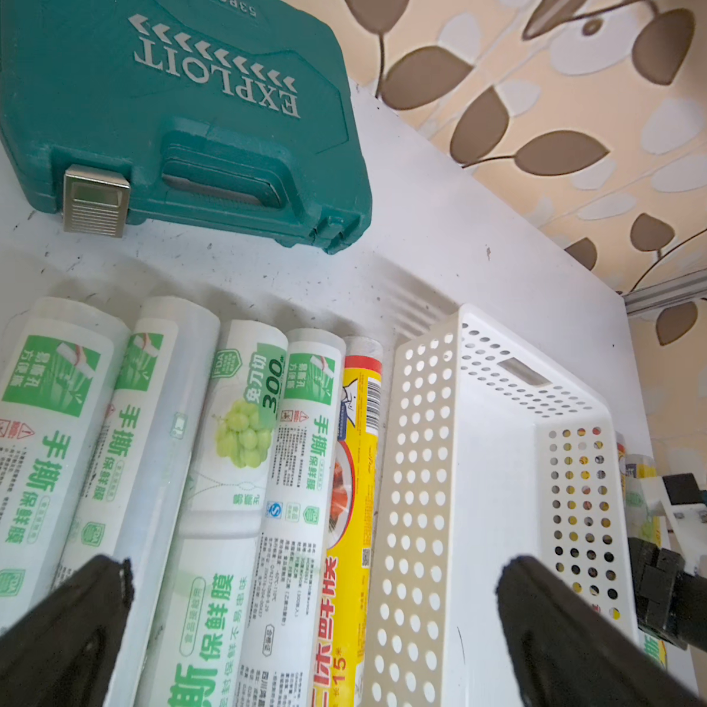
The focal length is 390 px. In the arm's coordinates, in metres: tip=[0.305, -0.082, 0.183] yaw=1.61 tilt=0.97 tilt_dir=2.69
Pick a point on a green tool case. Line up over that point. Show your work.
Green tool case: at (192, 99)
Spot straight below the gripper: (166, 540)
Offset right in the picture: about -0.019 m (measured parallel to the ground, though from here the point appears right of the landing spot)
Offset up in the picture: about 0.244 m
Picture right, in the arm's axes = (cos(yaw), sin(yaw)) = (cos(1.61), sin(1.61)) = (-0.039, 0.999)
Picture up, in the arm's axes = (-sin(yaw), cos(yaw)) = (-0.999, -0.039)
Move = offset right * picture right + offset up * picture up = -0.019 * (-0.039, 0.999) + 0.244 * (-0.999, -0.039) = (-0.243, -0.028) m
Target = tip + move = (0.305, -0.082) + (-0.243, -0.028) = (0.062, -0.110) m
Distance to move = sqrt((-0.243)^2 + (-0.028)^2) = 0.245 m
Lined up to begin with (within 0.02 m)? 0.245 >= 0.02, so no
